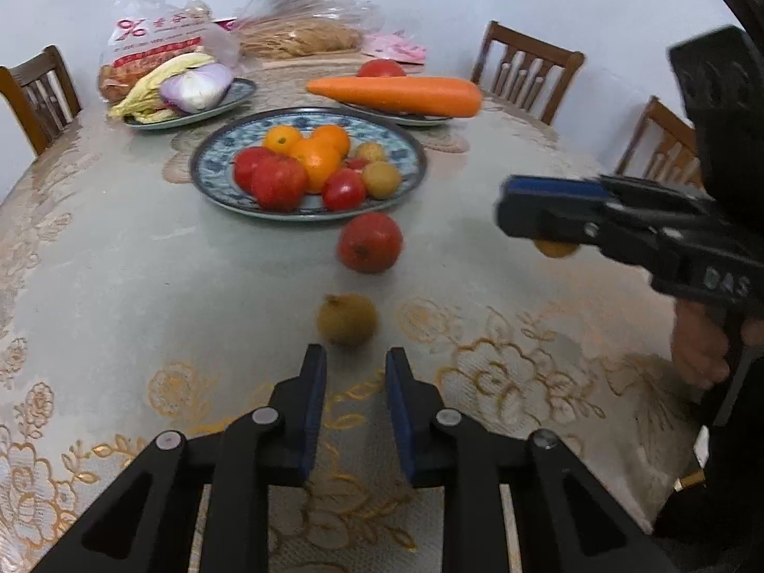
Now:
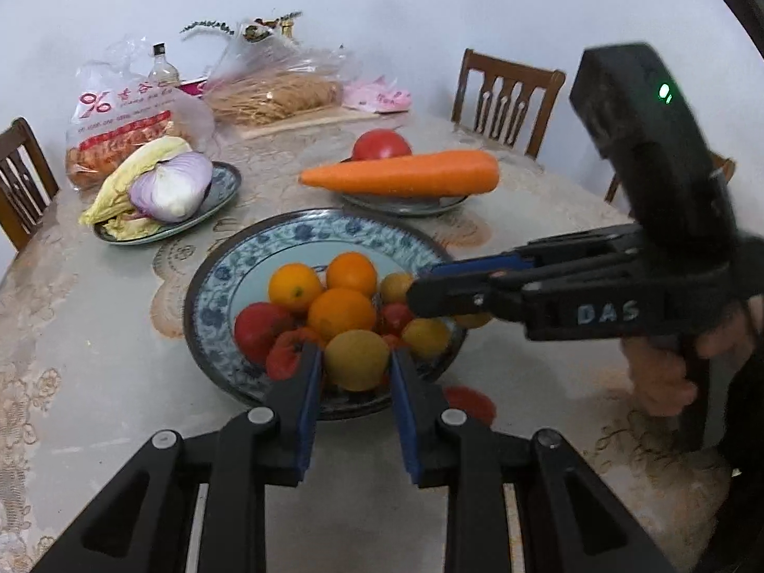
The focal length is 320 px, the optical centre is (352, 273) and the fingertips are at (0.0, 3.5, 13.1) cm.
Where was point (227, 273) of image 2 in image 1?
[231, 142]
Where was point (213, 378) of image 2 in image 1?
[205, 192]
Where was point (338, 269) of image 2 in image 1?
[319, 133]
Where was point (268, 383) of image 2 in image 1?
[252, 201]
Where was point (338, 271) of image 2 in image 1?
[319, 134]
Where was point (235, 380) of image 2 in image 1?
[223, 198]
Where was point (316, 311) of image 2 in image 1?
[296, 150]
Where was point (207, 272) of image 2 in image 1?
[214, 139]
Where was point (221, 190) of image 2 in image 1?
[238, 96]
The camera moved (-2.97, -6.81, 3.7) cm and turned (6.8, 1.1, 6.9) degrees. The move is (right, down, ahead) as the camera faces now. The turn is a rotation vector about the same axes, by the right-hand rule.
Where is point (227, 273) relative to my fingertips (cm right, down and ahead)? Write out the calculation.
Same point in image 1: (231, 142)
Lens distortion: too large to triangulate
Estimated depth ≈ 21.1 cm
Right of the camera ≈ -8.7 cm
Down from the camera ≈ 0.0 cm
From the fingertips = (right, down, depth) − fingertips = (-8.7, 0.0, 21.1) − (0.0, 3.5, 13.1) = (-8.7, -3.5, 8.0) cm
Between the fingers? no
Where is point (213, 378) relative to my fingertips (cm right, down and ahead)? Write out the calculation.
Same point in image 1: (205, 192)
Lens distortion: too large to triangulate
Estimated depth ≈ 13.9 cm
Right of the camera ≈ -6.8 cm
Down from the camera ≈ 5.1 cm
From the fingertips = (right, down, depth) − fingertips = (-6.8, 5.1, 13.9) − (0.0, 3.5, 13.1) = (-6.8, 1.6, 0.8) cm
Between the fingers? no
